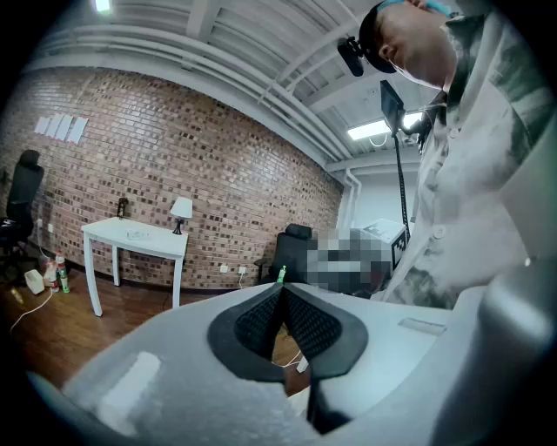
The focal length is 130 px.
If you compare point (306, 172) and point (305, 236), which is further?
point (306, 172)

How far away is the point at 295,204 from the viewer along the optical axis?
6.833 feet

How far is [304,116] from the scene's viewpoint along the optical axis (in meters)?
1.462

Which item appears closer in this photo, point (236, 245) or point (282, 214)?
point (236, 245)

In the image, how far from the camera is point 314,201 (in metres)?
2.339

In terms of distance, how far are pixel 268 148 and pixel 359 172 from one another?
1.675 metres

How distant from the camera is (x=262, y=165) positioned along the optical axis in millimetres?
1658

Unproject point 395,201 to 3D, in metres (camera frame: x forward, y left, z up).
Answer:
(1.844, -2.039, 0.335)

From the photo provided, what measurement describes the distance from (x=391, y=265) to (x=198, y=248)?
5.300ft

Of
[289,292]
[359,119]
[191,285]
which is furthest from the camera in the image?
[359,119]

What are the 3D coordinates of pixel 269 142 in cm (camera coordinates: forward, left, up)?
(166.0, 12.9, 108.4)

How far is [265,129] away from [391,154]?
6.840ft

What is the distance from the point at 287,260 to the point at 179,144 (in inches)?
70.65

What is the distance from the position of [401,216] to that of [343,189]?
145.0cm

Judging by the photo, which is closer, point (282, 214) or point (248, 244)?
point (248, 244)

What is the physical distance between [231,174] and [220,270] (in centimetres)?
118.3

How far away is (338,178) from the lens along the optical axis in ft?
8.623

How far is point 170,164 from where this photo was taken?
3.449 ft

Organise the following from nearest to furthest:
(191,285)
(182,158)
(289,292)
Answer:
(289,292) → (182,158) → (191,285)

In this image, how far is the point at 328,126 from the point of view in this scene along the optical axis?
1.907 meters

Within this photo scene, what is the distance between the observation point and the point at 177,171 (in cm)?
111.2

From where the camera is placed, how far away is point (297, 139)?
1909 millimetres

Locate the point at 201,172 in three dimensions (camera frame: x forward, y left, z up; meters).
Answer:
(1.256, 0.832, 0.517)
